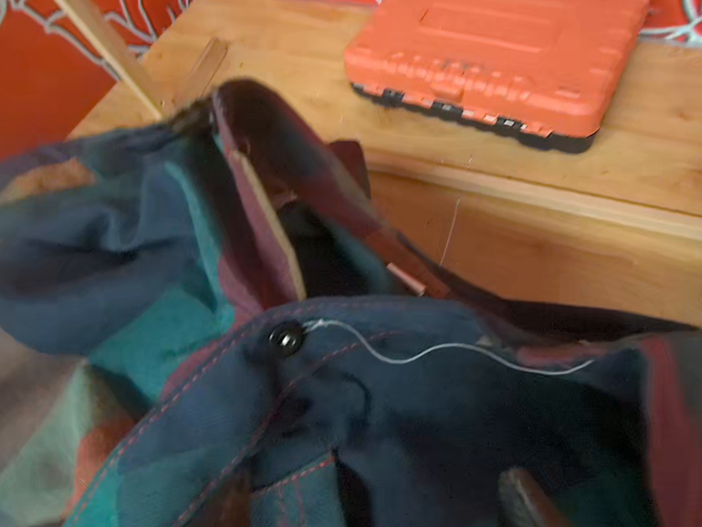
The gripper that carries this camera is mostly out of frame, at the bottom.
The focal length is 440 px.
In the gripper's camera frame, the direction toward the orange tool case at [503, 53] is up.
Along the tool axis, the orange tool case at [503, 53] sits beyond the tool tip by 38.7 cm.
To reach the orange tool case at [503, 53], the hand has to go right.
